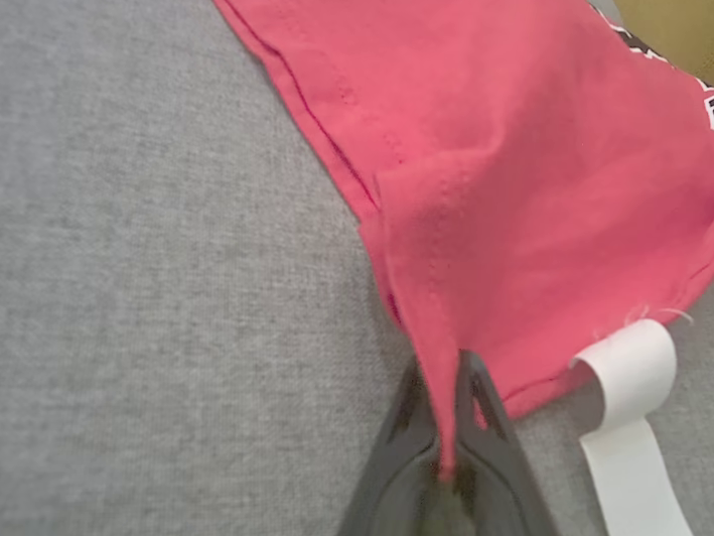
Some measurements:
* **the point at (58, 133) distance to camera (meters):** 0.12
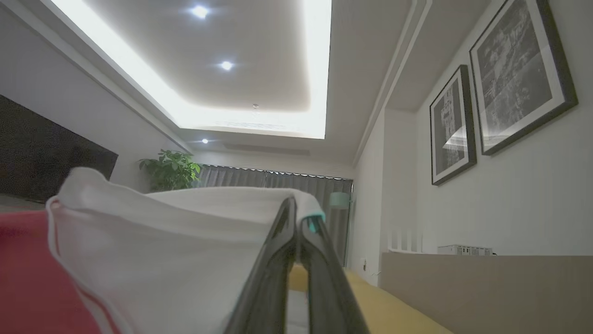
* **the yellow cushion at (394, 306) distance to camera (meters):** 0.92
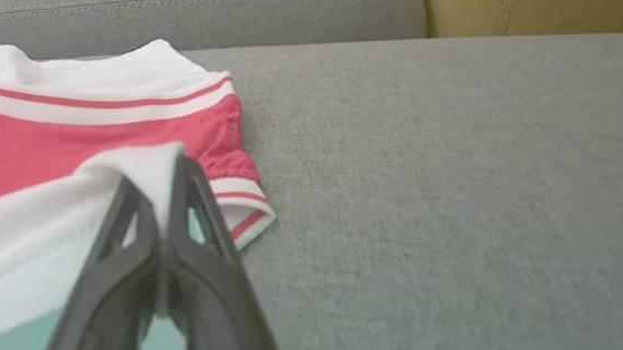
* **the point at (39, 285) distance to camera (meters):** 0.10
